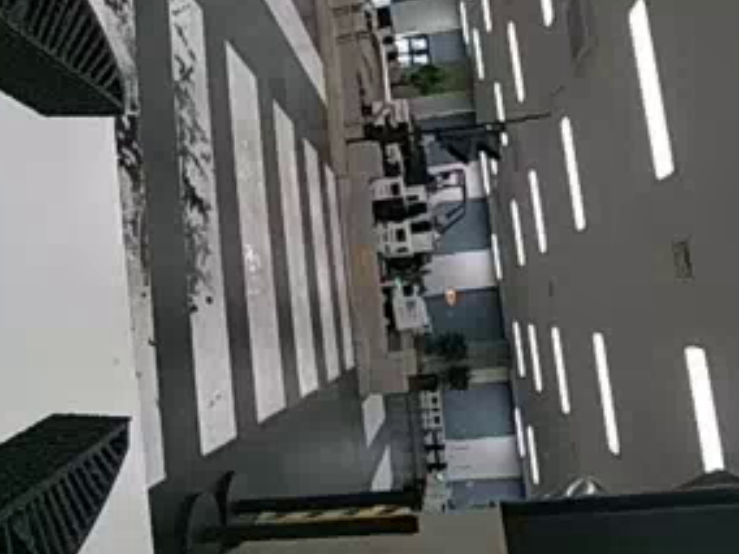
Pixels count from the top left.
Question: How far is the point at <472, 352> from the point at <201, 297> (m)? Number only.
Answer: 12.499

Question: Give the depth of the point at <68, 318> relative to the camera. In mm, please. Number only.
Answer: 501

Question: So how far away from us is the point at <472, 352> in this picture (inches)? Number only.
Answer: 569.7

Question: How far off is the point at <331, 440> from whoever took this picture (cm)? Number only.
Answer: 485.5

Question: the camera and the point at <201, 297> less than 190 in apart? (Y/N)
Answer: Y

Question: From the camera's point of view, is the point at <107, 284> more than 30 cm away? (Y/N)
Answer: Y

